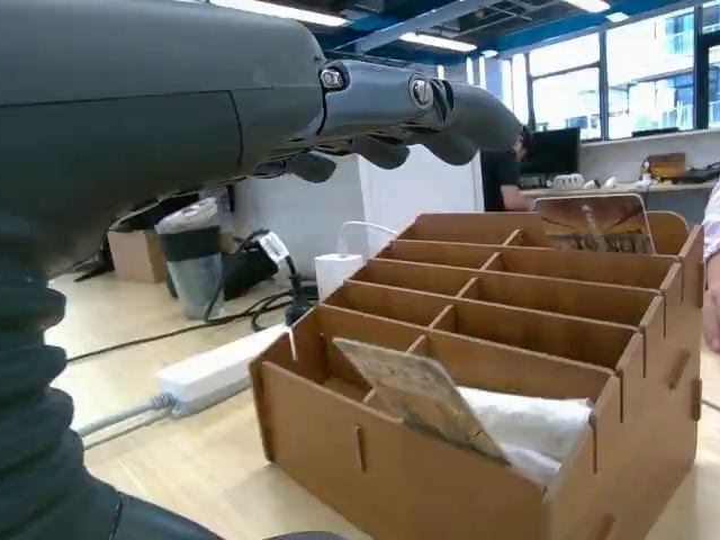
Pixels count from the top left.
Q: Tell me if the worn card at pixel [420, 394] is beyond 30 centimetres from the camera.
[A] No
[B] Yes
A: A
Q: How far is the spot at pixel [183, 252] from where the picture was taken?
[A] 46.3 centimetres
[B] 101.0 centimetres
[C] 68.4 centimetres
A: C
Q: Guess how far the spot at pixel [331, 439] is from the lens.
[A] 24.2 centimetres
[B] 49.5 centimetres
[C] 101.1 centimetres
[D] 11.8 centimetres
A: A
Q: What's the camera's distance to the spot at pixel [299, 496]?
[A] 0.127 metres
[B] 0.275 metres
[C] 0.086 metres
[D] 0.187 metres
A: B
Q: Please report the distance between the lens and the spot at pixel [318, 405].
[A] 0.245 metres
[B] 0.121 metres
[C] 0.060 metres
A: A
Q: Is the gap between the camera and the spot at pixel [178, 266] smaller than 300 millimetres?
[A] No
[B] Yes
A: A
